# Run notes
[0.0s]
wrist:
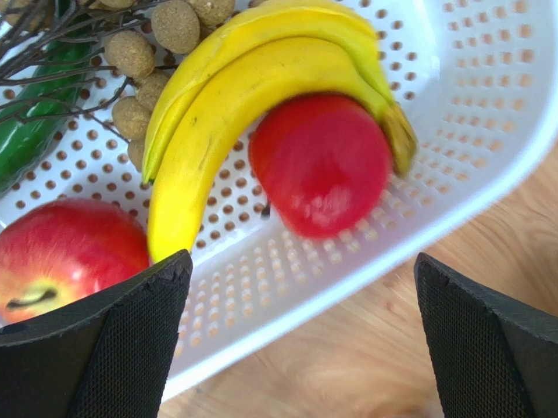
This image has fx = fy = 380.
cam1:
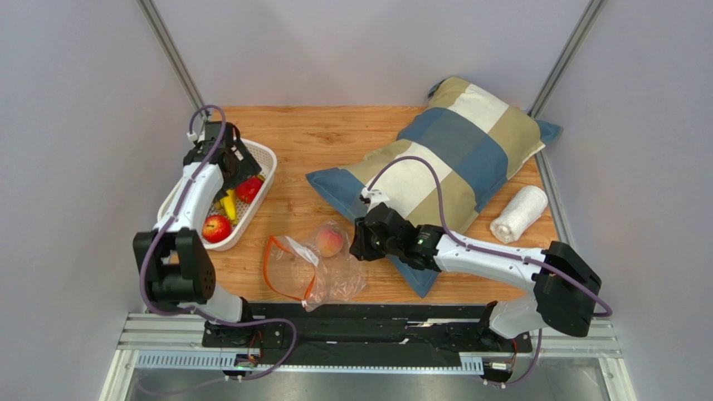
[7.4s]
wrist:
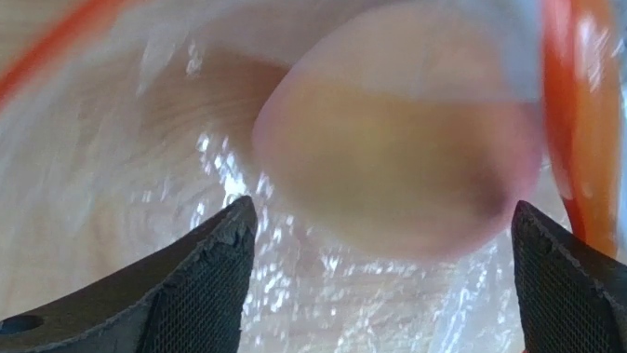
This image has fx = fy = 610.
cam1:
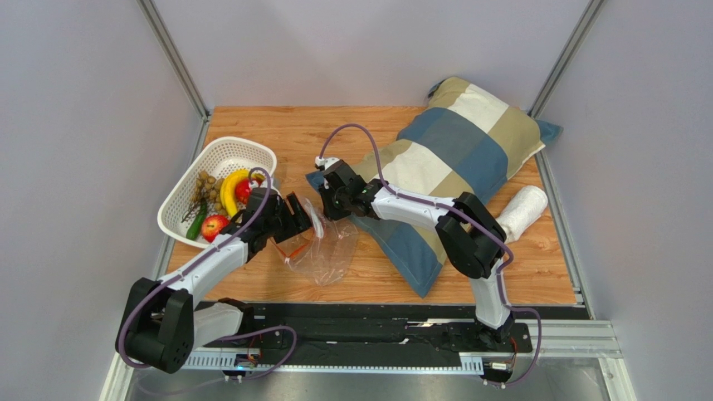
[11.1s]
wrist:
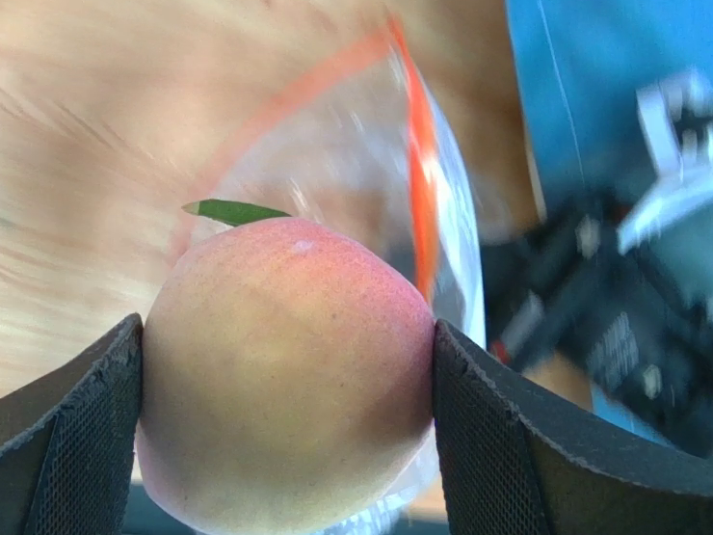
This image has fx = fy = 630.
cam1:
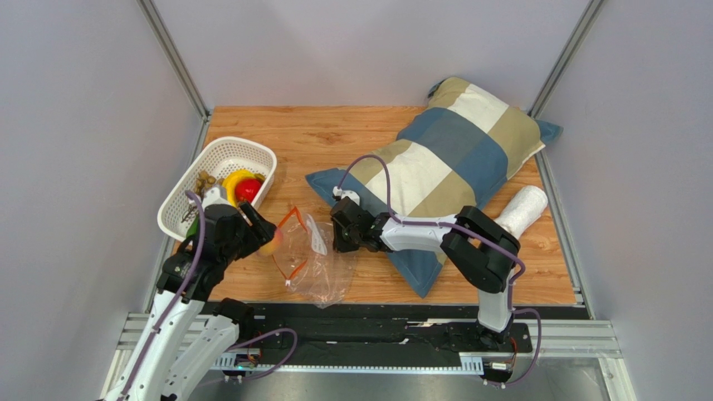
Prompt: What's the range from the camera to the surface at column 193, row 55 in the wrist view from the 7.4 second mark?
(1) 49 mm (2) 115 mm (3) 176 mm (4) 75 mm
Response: 3

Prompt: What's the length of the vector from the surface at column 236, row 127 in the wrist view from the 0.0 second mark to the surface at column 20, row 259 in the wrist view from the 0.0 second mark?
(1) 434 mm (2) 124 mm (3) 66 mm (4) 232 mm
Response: 2

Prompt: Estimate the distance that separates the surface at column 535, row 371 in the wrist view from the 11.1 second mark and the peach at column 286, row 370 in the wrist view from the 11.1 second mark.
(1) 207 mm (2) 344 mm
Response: 1

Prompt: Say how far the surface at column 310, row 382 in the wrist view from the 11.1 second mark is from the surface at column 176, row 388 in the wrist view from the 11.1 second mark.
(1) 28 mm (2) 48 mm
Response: 1

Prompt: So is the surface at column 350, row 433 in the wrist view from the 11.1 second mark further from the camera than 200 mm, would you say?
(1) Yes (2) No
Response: 2

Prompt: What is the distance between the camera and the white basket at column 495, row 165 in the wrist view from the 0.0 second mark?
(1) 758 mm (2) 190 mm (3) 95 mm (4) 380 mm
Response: 2

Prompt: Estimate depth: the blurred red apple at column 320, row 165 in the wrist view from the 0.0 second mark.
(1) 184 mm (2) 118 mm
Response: 1

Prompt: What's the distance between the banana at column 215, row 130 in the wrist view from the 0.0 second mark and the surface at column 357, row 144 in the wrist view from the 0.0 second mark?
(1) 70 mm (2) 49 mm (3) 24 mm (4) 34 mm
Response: 1

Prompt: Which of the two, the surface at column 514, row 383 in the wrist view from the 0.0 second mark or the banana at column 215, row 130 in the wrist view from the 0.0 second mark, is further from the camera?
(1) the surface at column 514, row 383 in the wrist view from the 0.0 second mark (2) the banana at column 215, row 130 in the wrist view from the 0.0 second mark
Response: 2

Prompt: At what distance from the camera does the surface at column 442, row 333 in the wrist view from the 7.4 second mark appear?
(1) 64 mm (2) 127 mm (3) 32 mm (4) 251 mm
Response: 4

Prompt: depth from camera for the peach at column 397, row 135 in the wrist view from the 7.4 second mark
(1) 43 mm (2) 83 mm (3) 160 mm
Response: 3

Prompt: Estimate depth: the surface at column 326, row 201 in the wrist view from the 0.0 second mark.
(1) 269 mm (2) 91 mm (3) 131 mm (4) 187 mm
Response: 4

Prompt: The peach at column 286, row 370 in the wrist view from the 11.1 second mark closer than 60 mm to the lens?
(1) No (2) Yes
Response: 1

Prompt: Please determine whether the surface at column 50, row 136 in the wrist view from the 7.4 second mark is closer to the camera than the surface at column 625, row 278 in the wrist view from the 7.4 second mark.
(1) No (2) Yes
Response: 1

